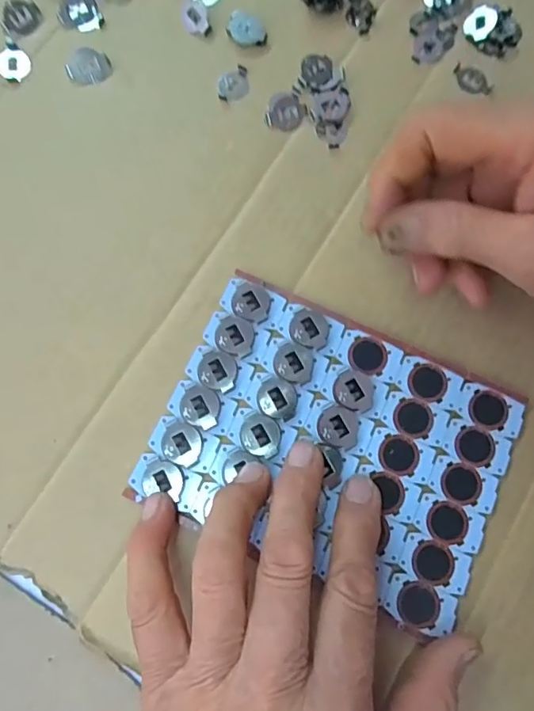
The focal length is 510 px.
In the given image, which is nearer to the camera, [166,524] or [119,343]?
[166,524]

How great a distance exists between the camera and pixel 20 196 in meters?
0.25

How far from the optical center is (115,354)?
238mm

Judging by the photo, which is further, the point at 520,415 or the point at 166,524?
the point at 520,415

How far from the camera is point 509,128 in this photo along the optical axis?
18.0cm

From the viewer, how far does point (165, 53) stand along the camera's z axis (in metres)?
0.28

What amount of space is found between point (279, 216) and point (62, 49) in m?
0.15

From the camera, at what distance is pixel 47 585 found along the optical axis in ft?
0.71

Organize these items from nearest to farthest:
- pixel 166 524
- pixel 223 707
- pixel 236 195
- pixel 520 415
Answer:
pixel 223 707, pixel 166 524, pixel 520 415, pixel 236 195

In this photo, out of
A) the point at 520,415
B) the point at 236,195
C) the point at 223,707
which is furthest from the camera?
the point at 236,195

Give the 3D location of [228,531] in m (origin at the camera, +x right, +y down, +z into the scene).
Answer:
(-0.014, 0.063, 0.183)

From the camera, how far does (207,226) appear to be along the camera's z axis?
0.846ft

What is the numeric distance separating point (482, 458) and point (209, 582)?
134mm

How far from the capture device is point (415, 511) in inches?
8.86

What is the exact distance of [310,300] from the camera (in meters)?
0.25

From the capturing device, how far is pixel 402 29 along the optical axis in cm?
28.6

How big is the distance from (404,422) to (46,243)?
0.19 meters

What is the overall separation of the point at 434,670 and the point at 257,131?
0.26 metres

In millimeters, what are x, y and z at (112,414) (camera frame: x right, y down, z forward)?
(-69, 27, 231)

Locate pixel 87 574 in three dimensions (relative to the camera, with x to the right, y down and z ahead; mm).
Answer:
(-77, 94, 219)

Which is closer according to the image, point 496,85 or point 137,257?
point 137,257

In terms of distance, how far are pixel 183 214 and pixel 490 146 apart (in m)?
0.14

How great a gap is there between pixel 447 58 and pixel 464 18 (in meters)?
0.03
